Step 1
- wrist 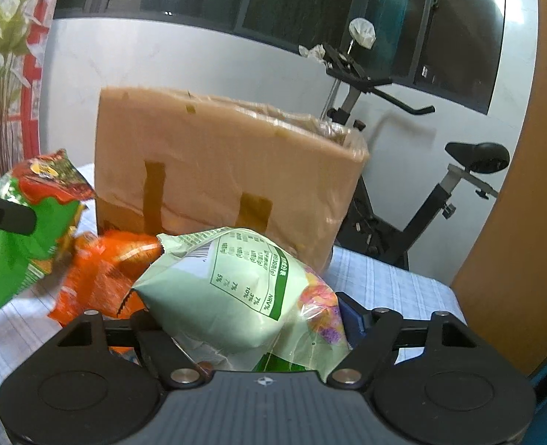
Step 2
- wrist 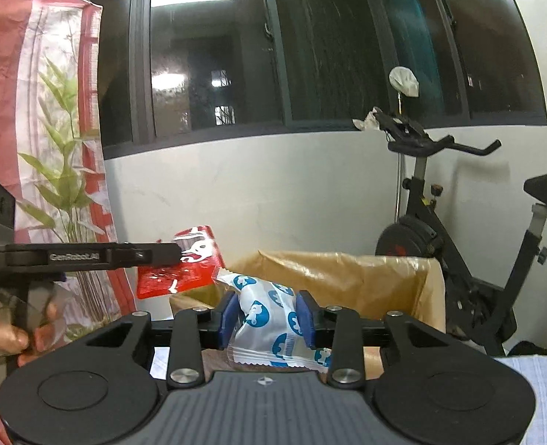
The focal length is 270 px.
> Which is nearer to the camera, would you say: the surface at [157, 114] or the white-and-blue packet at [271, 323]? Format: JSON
{"result": "white-and-blue packet at [271, 323]"}
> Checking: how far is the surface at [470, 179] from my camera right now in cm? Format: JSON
{"result_cm": 100.2}
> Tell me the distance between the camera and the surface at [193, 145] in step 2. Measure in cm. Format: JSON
{"result_cm": 114.2}
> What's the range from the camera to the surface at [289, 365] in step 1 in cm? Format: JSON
{"result_cm": 9.6}
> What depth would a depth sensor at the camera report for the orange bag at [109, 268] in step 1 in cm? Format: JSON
{"result_cm": 19.5}
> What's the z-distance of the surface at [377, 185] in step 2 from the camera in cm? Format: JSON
{"result_cm": 141.5}
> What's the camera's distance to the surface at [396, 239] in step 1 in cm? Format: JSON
{"result_cm": 96.3}
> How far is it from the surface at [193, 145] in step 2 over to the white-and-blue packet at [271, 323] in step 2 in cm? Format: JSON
{"result_cm": 114.1}
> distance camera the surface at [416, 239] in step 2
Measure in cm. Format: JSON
{"result_cm": 105.3}
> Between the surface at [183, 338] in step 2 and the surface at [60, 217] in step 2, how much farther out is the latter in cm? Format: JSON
{"result_cm": 60.3}
